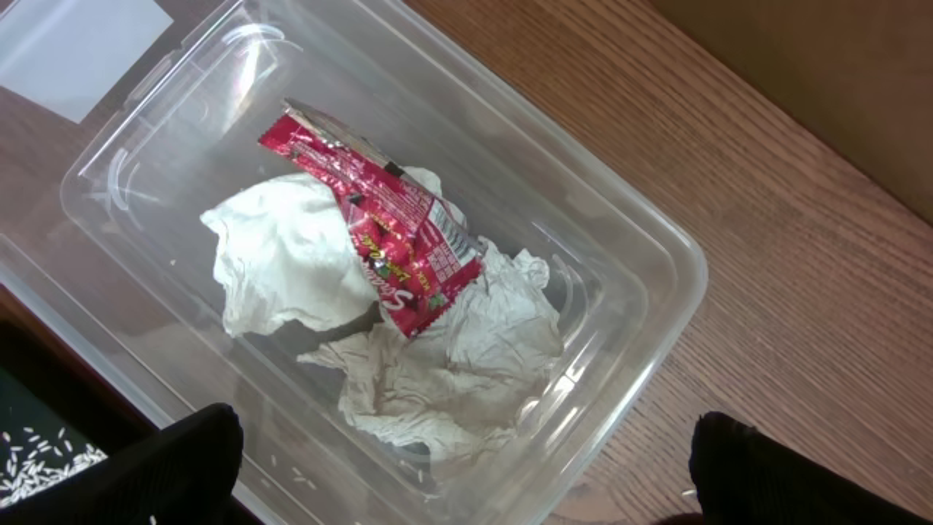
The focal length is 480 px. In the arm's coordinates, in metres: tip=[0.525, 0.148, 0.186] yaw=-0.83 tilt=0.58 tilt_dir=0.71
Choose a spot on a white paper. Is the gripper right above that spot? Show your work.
White paper: pixel (73, 41)
Where the gripper would land: (460, 363)
Gap right in the picture ≈ -0.200 m
Gap up in the picture ≈ 0.164 m
Picture right, in the arm's axes = (cos(yaw), sin(yaw)) = (cos(-0.83), sin(-0.83)) = (0.675, -0.738)
Picture up, in the arm's axes = (-sin(yaw), cos(yaw)) = (0.738, 0.675)
Move = gap right × picture right + gap up × picture up = -0.200 × (0.675, -0.738) + 0.164 × (0.738, 0.675) = (-0.014, 0.258) m
Target = tip + move = (0.525, 0.148) + (-0.014, 0.258) = (0.511, 0.406) m
Distance to move = √((-0.014)² + 0.258²) = 0.258 m
Lined up (within 0.02 m)? 0.258 ≥ 0.02, so no
